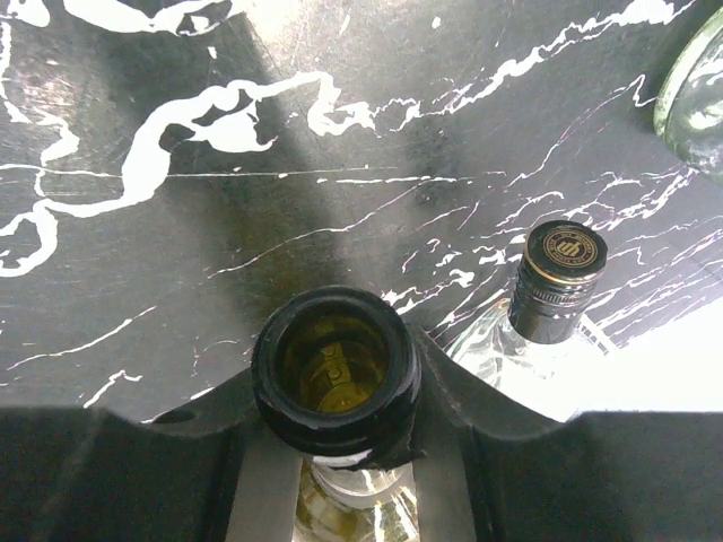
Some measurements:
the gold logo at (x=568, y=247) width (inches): 0.7
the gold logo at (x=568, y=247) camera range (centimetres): 15.7
